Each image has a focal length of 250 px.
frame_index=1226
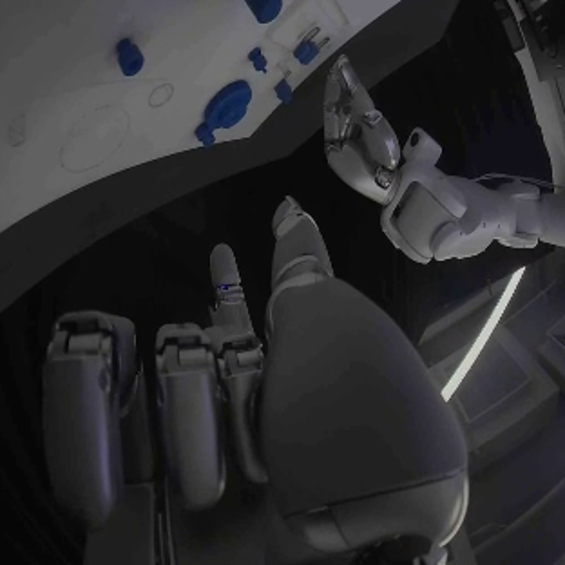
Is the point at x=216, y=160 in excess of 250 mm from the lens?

Yes

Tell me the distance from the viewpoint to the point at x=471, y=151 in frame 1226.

It's 1002 mm away.

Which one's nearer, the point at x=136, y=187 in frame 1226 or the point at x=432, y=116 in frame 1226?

The point at x=136, y=187 in frame 1226.

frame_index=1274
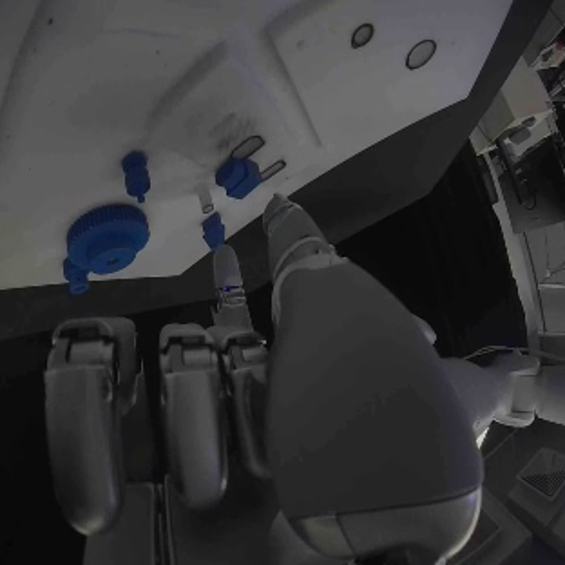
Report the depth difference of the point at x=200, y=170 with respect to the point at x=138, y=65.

81 mm more distance.

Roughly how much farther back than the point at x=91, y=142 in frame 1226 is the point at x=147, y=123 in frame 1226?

My estimate is 41 mm.

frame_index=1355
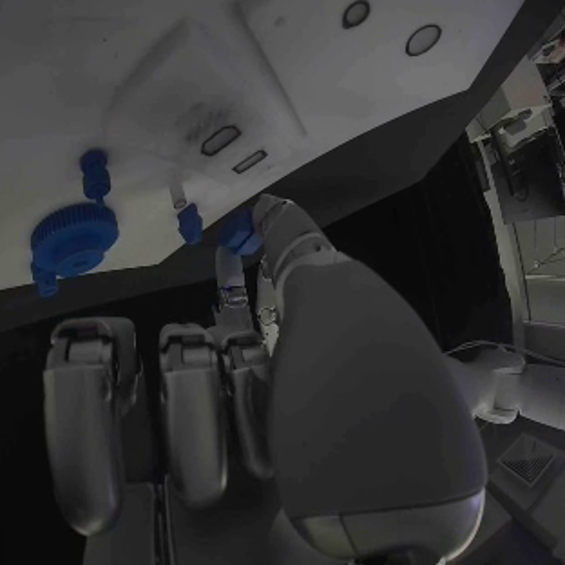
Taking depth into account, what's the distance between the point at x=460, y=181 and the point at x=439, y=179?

They're about 127 mm apart.

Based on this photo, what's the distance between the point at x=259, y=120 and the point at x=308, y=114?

Somewhere around 33 mm.

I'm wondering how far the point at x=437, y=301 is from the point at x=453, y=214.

About 388 mm, straight-line.

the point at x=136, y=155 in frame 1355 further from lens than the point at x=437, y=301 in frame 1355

No

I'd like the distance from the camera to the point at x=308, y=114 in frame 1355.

Depth: 139 mm.

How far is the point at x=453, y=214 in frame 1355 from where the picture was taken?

The camera is 1090 mm from the point at x=453, y=214 in frame 1355.

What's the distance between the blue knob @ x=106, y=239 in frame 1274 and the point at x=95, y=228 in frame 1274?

Looks like 12 mm.

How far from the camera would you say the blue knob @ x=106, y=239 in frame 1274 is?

Estimated at 138 mm.

